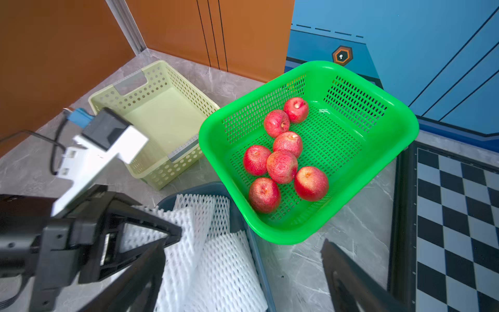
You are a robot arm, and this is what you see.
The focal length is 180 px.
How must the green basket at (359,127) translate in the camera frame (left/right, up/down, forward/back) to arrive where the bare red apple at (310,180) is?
6.3 inches to the left; 4.0 inches down; 4.4 inches back
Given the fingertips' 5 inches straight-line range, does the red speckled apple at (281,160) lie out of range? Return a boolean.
true
